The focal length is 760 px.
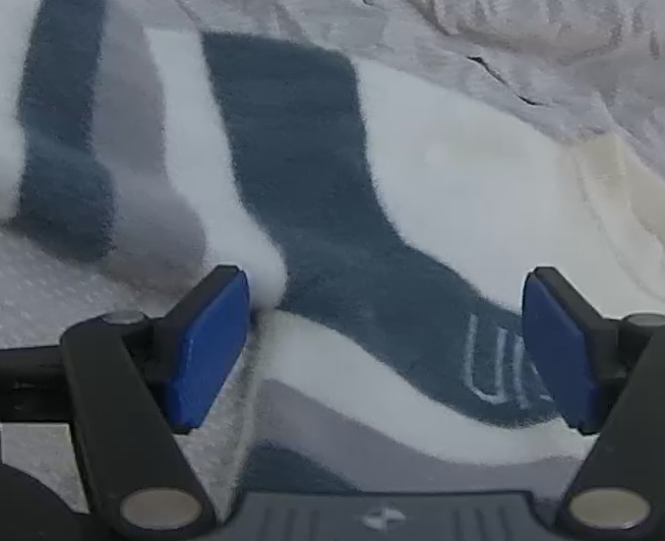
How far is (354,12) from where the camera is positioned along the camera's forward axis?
1.677ft

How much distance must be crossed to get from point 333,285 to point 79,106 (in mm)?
128

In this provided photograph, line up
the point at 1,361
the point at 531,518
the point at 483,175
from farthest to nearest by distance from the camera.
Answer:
the point at 483,175, the point at 1,361, the point at 531,518

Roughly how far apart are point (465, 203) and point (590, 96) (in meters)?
0.30

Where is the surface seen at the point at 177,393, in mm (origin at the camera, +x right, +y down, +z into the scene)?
(-22, 18, 104)

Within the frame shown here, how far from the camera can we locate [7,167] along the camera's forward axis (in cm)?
25.5

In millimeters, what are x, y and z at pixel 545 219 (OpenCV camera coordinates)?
(130, -29, 455)

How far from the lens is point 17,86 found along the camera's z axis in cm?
28.6

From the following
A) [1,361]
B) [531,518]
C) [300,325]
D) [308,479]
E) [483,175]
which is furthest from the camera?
[483,175]

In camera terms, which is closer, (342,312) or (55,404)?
(55,404)

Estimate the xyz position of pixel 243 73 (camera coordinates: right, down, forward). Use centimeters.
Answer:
(-4.5, -9.8, 37.1)

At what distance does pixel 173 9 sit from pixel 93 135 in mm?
154

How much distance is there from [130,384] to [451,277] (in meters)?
0.30

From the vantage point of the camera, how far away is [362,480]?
0.872 ft

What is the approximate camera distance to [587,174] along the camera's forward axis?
1.650 feet

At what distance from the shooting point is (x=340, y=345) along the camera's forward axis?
0.978ft

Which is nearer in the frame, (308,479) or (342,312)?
(308,479)

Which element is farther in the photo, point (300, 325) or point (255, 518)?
point (300, 325)

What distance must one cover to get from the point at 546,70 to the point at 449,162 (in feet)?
0.89

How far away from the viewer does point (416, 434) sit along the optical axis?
0.29 meters

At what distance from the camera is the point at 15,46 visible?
295 mm

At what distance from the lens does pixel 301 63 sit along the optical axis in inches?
15.48

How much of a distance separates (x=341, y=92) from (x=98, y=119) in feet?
0.47
